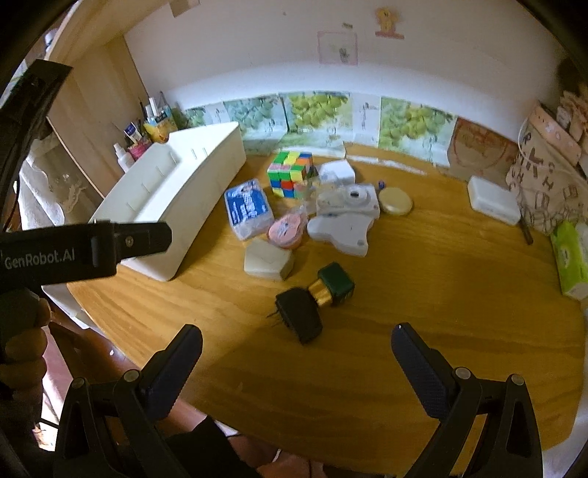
> Compare the depth of the big white bin and the green-and-gold block; which is closer to the camera?
the green-and-gold block
> How far into the scene is the colour cube, counting from the camera?
307 mm
> Is the beige wedge's width bigger than 100 mm? Yes or no?
no
> I want to know how far the beige wedge is from the camera.
267 mm
